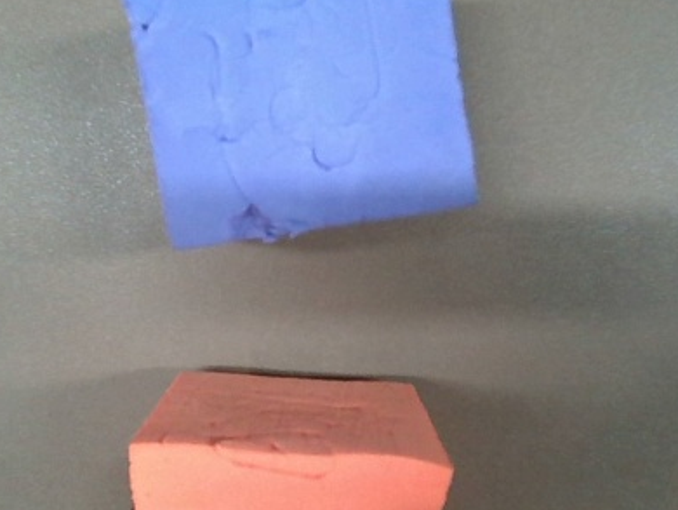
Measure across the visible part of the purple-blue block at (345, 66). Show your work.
Actual span ≈ 6.0 cm
Edges: (147, 99), (454, 49)
Span in pixels = √((454 - 147)² + (99 - 49)²) = 311 px
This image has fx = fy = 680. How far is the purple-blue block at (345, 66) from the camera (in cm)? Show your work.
Depth = focal length · actual span / span in pixels = 680 · 6.0 / 311 = 13.1 cm
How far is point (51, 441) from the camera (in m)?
0.194
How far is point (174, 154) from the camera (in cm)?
13.0
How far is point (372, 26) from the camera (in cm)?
12.9
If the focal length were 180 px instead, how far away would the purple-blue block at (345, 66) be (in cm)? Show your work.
Depth = focal length · actual span / span in pixels = 180 · 6.0 / 311 = 3.5 cm
